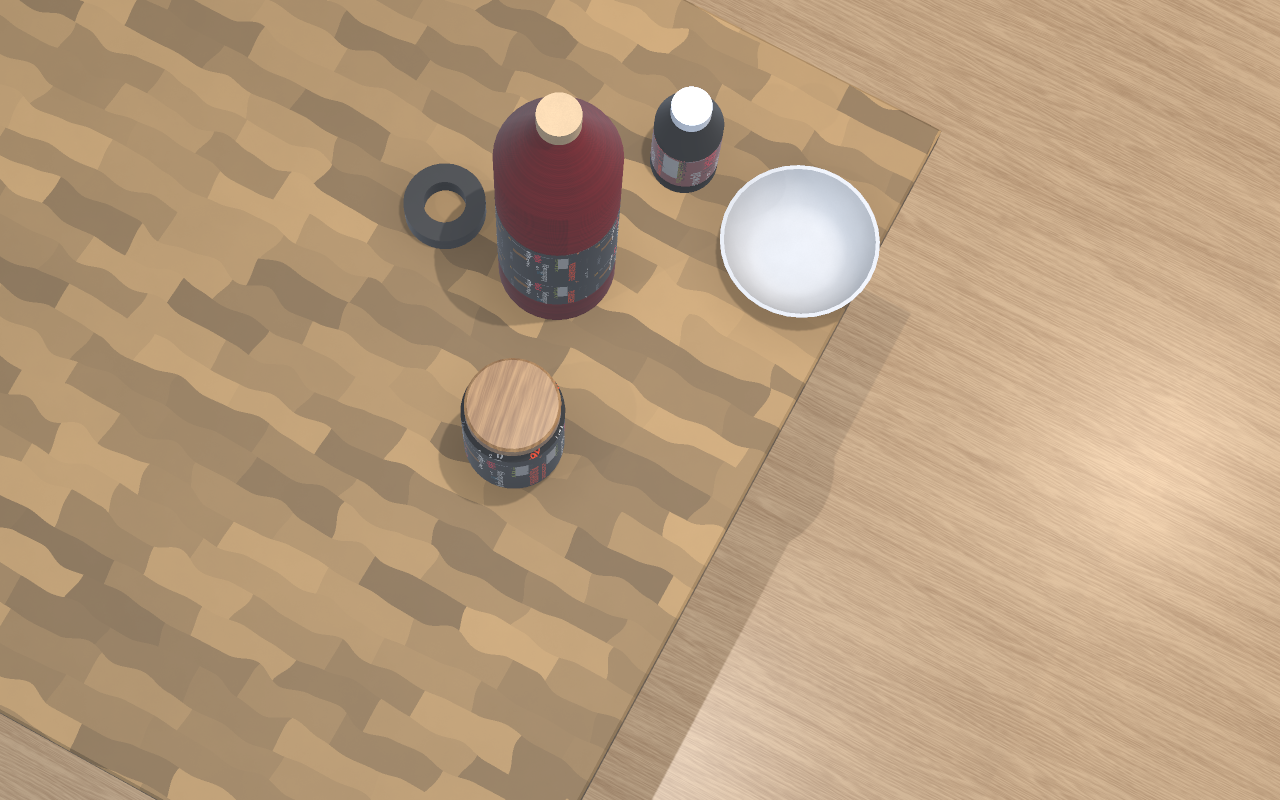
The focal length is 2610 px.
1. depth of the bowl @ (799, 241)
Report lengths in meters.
1.97 m or so.
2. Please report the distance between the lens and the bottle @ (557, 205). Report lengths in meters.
I'd say 1.72 m.
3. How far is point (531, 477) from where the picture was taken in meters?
Its depth is about 1.89 m.
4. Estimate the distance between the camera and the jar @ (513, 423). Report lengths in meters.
It's roughly 1.82 m from the lens.
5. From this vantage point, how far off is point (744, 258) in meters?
The depth is 1.96 m.
